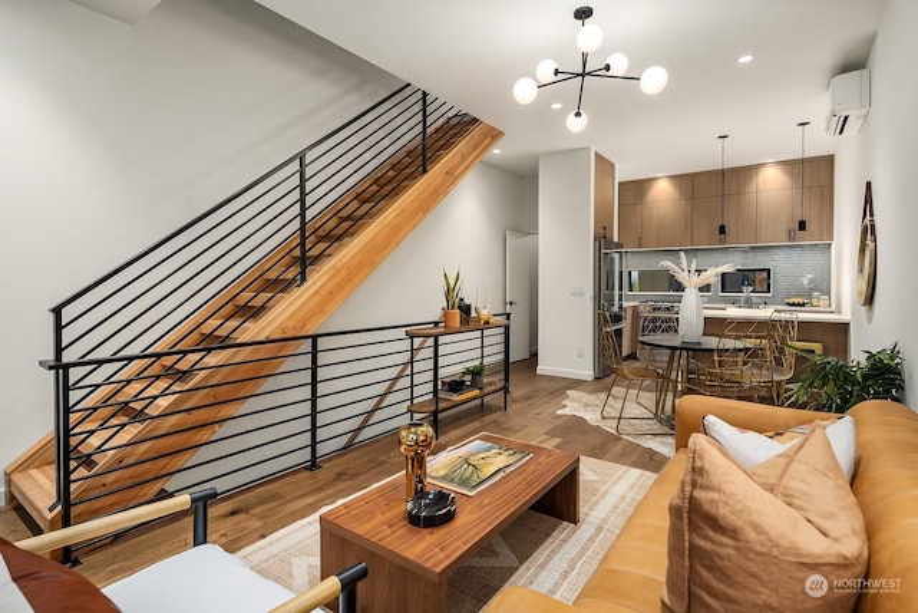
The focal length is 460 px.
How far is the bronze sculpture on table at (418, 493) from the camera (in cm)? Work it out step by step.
Edge pixels: (419, 421), (430, 528)
True size ~ 38.7 cm
Size in the image = sqrt((430 - 419)**2 + (528 - 421)**2) = 108 px
Distance = focal length * true size / size in the image = 460 * 38.7 / 108 = 164.8 cm
